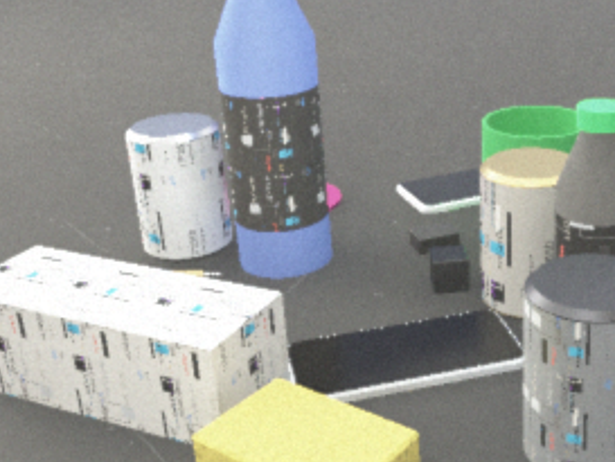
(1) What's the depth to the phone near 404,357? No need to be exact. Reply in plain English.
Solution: It's about 61 cm away.
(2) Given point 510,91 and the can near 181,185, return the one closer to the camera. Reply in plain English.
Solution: That would be the can near 181,185.
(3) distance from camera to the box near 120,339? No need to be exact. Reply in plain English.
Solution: About 56 cm.
